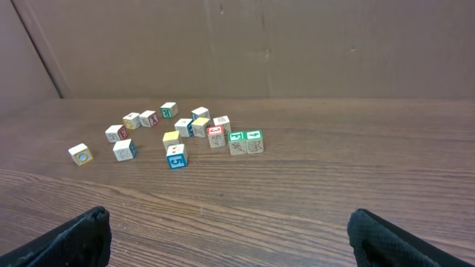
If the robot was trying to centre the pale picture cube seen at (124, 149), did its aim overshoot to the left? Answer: no
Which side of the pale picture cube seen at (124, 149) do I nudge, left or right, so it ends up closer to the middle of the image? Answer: left
